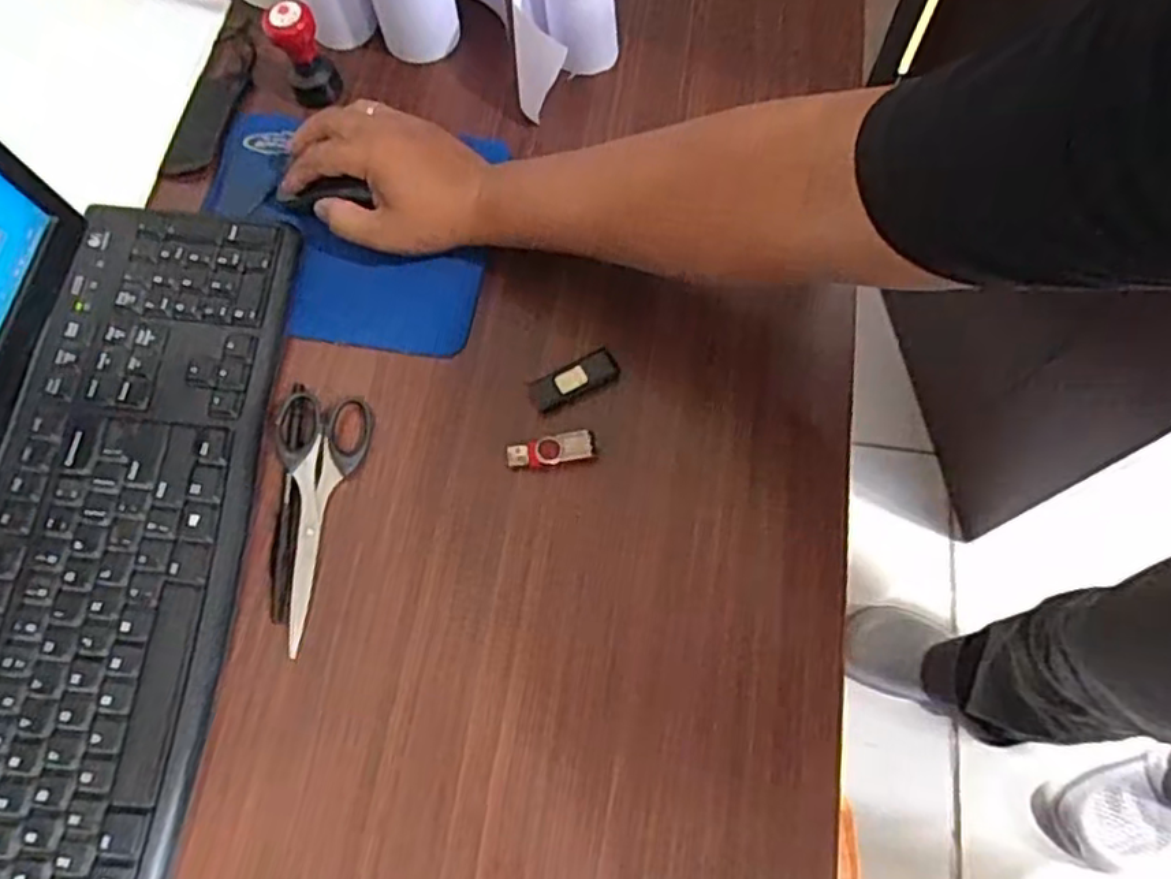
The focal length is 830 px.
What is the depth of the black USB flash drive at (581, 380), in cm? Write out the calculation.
Opposite edges: (532, 403), (617, 360)
Real size across the view ≈ 6.0 cm
Apparent size = √((617 − 532)² + (403 − 360)²) = 95 px
Distance from the camera = focal length × real size ÷ apparent size = 830 × 6.0 ÷ 95 = 52.4 cm
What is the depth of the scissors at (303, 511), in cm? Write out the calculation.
Opposite edges: (345, 399), (291, 660)
Real size across the view ≈ 16.0 cm
Apparent size = √((345 − 291)² + (660 − 399)²) = 267 px
Distance from the camera = focal length × real size ÷ apparent size = 830 × 16.0 ÷ 267 = 49.7 cm
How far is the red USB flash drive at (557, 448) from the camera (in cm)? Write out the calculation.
Opposite edges: (506, 459), (596, 444)
Real size across the view ≈ 5.5 cm
Apparent size = √((596 − 506)² + (459 − 444)²) = 91 px
Distance from the camera = focal length × real size ÷ apparent size = 830 × 5.5 ÷ 91 = 50.2 cm
